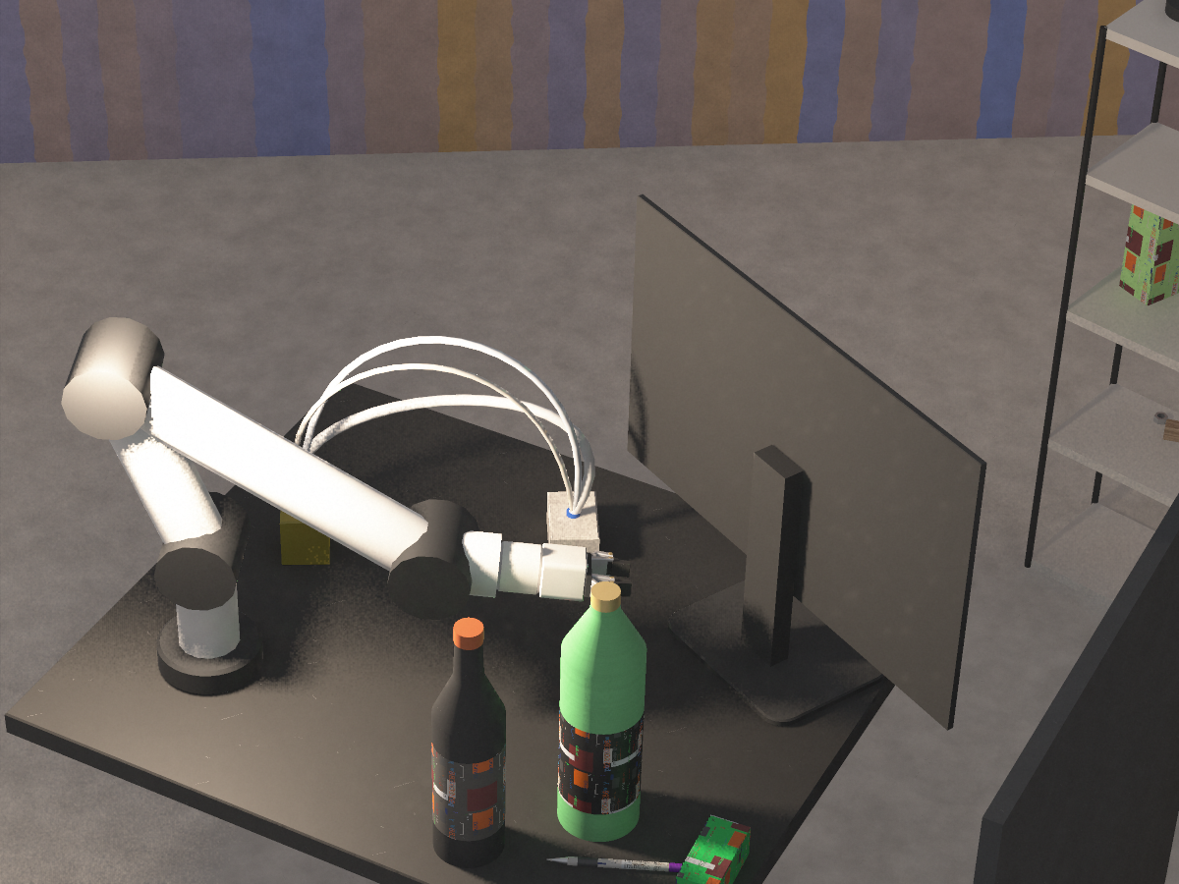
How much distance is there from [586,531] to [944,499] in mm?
601

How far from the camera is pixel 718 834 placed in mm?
3253

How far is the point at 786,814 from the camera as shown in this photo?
3.336 m

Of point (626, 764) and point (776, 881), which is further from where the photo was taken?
point (776, 881)

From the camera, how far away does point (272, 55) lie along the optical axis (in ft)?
19.083

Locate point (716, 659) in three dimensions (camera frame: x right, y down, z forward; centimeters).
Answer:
(14.3, 24.5, 351.6)

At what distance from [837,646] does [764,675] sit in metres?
0.099

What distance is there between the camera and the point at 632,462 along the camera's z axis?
17.157 feet

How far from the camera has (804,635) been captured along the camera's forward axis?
11.650 feet

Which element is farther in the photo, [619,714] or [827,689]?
[827,689]

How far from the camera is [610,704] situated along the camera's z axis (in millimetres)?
3178

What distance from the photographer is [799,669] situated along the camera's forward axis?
350.6 centimetres

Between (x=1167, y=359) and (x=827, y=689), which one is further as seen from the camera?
(x=1167, y=359)

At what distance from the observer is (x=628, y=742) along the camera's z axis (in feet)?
10.572

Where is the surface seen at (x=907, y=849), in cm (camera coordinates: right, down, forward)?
(46.1, 59.1, 452.5)

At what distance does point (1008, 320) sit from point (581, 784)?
2513 millimetres

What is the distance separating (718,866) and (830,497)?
0.415m
